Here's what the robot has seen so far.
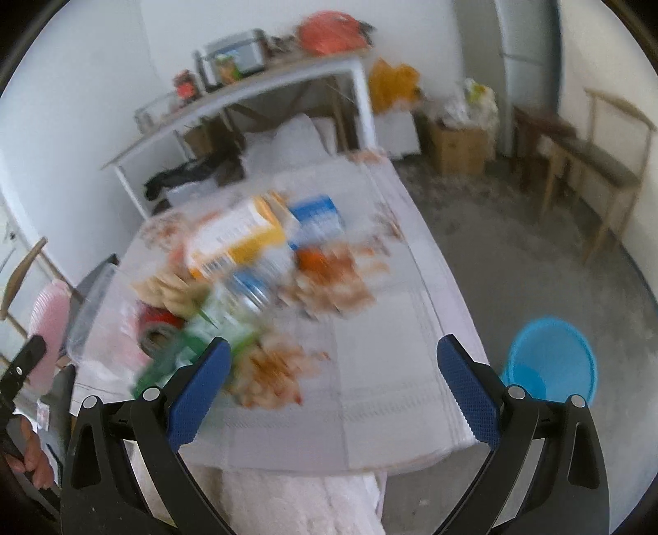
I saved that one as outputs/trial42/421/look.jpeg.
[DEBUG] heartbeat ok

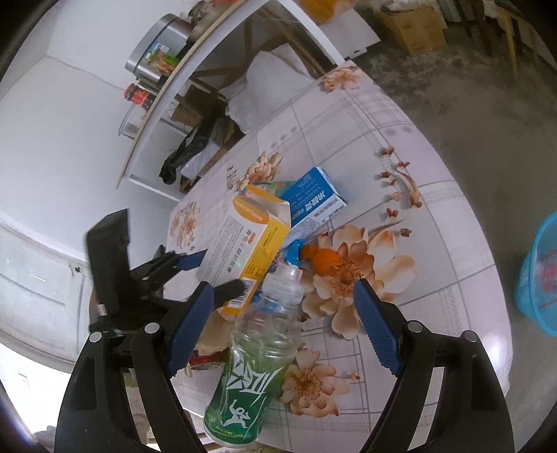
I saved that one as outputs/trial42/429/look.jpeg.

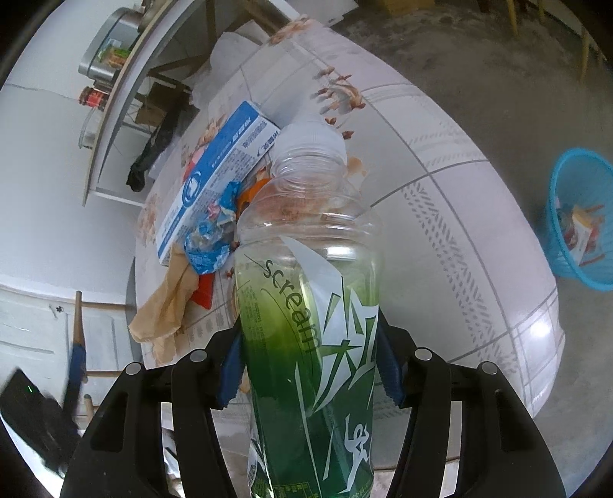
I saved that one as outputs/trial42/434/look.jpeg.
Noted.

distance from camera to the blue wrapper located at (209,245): 207mm
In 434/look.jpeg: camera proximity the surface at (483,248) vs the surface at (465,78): the surface at (483,248)
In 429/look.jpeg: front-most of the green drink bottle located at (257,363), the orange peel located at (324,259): the green drink bottle
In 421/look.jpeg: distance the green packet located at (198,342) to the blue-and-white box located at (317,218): 200mm
